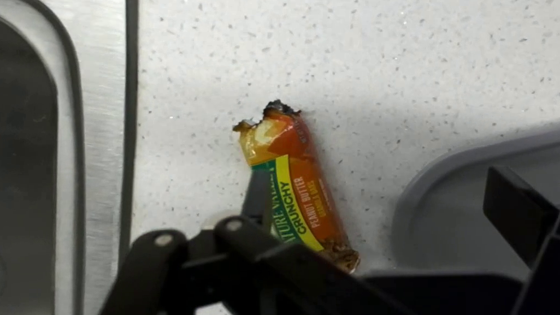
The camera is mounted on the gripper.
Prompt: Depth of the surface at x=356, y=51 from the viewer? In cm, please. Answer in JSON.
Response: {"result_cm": 23.8}

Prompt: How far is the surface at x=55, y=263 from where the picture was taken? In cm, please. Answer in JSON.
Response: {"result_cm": 29.5}

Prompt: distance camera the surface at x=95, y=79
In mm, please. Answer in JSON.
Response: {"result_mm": 246}

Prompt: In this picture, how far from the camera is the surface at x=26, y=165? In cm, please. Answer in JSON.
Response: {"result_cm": 40.7}

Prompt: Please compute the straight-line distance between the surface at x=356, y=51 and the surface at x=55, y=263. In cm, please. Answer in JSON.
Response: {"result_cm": 25.4}

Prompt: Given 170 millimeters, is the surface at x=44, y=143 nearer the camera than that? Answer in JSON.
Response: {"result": false}

